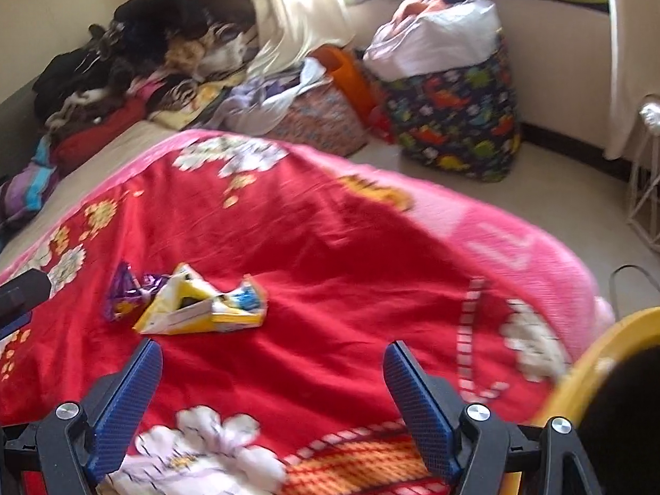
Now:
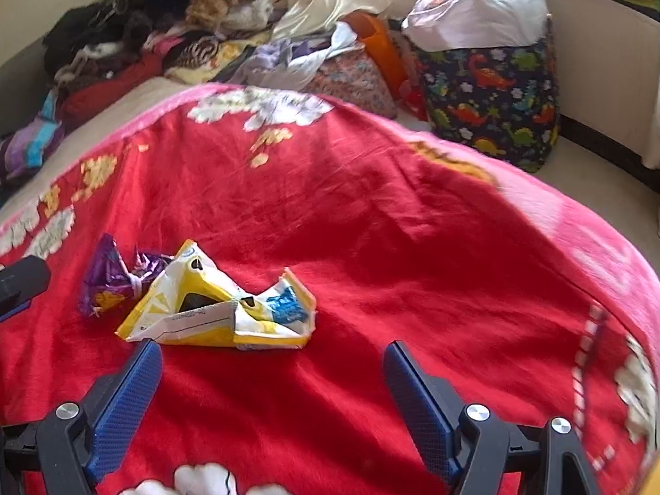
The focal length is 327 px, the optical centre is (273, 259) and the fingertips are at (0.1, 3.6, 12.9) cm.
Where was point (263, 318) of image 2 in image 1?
[232, 306]
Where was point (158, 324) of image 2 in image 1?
[163, 320]
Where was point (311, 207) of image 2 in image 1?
[266, 233]
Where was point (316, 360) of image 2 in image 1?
[268, 332]
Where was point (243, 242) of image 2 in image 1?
[220, 262]
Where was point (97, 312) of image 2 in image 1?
[118, 317]
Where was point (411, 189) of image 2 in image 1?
[337, 213]
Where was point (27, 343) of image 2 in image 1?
[59, 347]
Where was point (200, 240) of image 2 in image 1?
[190, 263]
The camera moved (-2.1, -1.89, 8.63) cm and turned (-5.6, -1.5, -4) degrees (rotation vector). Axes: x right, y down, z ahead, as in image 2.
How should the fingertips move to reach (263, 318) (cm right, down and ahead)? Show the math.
In image 1: (232, 306)
Lens distortion: small
Without the rotation = (232, 306) rotated by (5.6, 1.5, 4) degrees = (239, 271)
Shift in y = 271 − 318 = -47 px
Pixels from centre = 271 − 259 = 12 px
Depth = (focal length × move down − pixels from centre × move ahead) ÷ shift = (327 × (-1.89) − 12 × 8.63) ÷ (-47) = (-618.03 − 103.56) ÷ (-47) = -721.59 ÷ (-47) = 15.4 cm
Right of the camera = (x − centre x) × depth ÷ focal length = (263 − 273) × 15.4 ÷ 327 = -0.5 cm
Down from the camera = (y − centre y) × depth ÷ focal length = (318 − 259) × 15.4 ÷ 327 = 2.8 cm
From the fingertips = (right, down, depth) − fingertips = (-0.5, 2.8, 15.4) − (0.1, 3.6, 12.9) = (-0.6, -0.8, 2.5) cm
Would closing now pinch that exact spot? no
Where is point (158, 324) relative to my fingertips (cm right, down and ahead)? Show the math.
In image 1: (163, 320)
Lens distortion: small
Without the rotation = (163, 320) rotated by (5.6, 1.5, 4) degrees = (171, 280)
Shift in y = 280 − 324 = -44 px
Pixels from centre = 280 − 259 = 21 px
Depth = (focal length × move down − pixels from centre × move ahead) ÷ shift = (327 × (-1.89) − 21 × 8.63) ÷ (-44) = (-618.03 − 181.23) ÷ (-44) = -799.26 ÷ (-44) = 18.2 cm
Right of the camera ≈ -6.8 cm
Down from the camera ≈ 3.9 cm
From the fingertips = (right, down, depth) − fingertips = (-6.8, 3.9, 18.2) − (0.1, 3.6, 12.9) = (-6.9, 0.3, 5.3) cm
Would closing now pinch that exact spot? no
